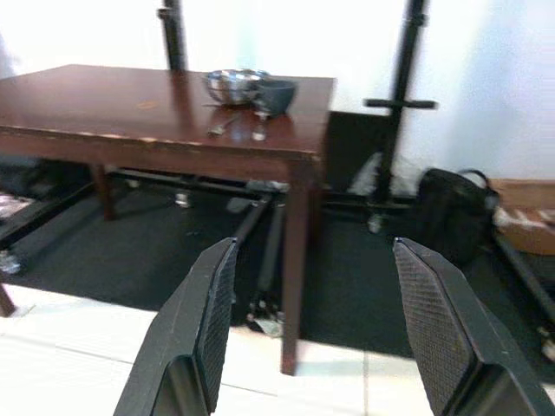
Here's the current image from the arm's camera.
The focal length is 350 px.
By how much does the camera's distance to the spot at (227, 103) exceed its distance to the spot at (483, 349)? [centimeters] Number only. 76.2
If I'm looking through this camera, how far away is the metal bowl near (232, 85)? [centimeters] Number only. 79.5
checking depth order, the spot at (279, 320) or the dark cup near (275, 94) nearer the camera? dark cup near (275, 94)
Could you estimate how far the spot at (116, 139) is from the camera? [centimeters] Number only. 65.7
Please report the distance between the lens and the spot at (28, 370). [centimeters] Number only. 91.6
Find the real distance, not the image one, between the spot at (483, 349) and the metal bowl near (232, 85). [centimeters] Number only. 79.6
